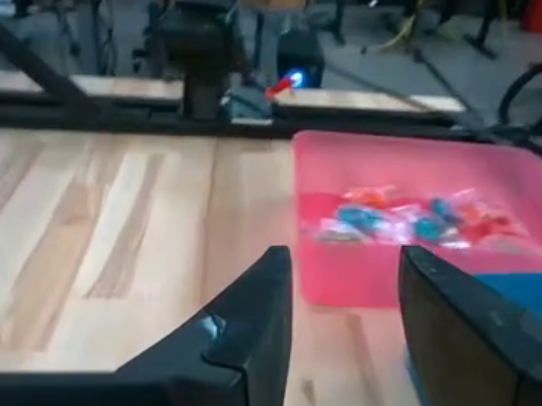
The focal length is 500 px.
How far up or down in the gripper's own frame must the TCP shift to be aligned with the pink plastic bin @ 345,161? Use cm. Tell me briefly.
Go 10.2 centimetres down.
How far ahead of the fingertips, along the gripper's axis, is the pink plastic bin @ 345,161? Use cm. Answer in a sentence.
The approach depth from the fingertips to the pink plastic bin @ 345,161 is about 40.5 centimetres.
